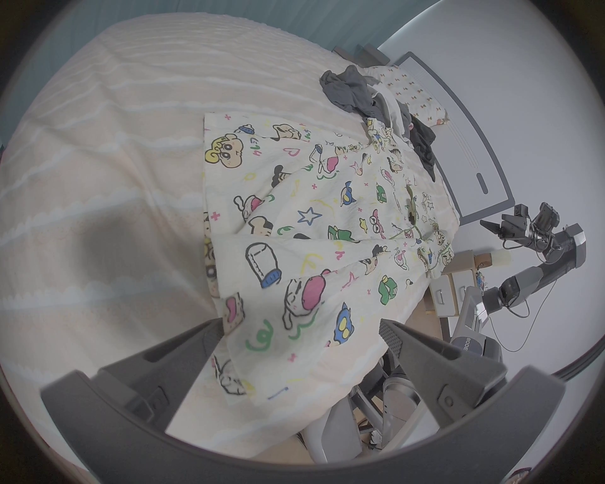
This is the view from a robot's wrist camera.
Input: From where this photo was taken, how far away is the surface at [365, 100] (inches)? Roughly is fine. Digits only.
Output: 14
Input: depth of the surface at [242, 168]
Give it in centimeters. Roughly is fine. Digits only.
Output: 16
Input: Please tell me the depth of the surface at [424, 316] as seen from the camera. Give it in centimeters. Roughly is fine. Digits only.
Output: 111
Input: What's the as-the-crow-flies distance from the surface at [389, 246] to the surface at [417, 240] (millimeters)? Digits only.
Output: 109
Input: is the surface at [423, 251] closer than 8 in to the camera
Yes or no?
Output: No
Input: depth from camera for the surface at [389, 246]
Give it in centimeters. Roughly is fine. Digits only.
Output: 22
